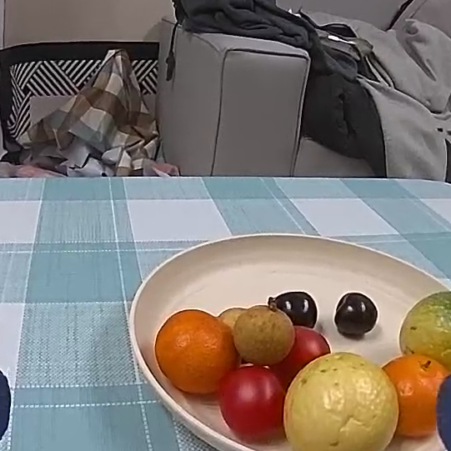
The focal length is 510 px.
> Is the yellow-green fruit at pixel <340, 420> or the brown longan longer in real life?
yellow-green fruit
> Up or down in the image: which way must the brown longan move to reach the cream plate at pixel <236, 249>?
up
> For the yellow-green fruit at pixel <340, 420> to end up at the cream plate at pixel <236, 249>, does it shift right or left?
left
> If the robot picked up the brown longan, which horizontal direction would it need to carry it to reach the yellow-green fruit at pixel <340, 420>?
right
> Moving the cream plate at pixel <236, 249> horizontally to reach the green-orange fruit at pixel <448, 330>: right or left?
right
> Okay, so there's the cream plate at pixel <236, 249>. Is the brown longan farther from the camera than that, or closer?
closer
